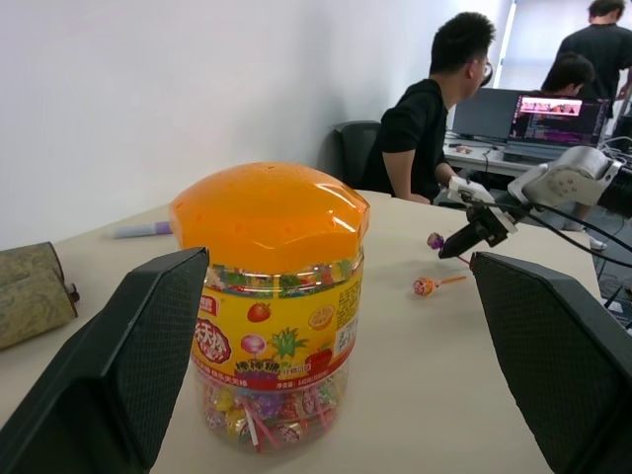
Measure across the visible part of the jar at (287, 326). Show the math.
Actual span ≈ 18.8 cm
Edge pixels: (262, 163), (305, 443)
Apparent span = sqrt((305 - 262)^2 + (443 - 163)^2) = 283 px
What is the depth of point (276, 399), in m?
0.238
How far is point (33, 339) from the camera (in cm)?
36.0
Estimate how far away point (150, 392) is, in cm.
6.7
